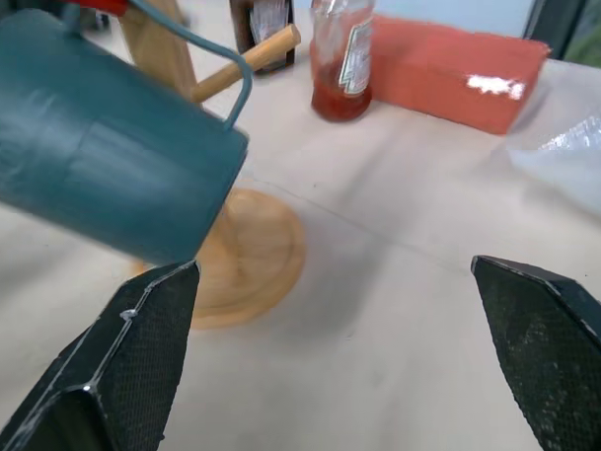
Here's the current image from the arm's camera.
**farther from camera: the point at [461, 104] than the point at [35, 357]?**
yes

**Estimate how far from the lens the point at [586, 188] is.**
278 mm

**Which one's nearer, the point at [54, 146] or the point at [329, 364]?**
the point at [54, 146]

